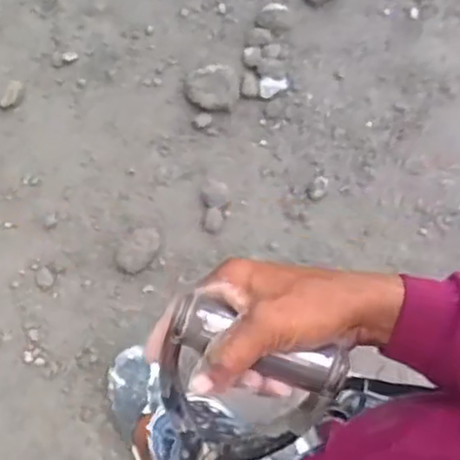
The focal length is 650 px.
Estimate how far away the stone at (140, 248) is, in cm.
140.7
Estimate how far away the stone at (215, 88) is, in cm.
151.9
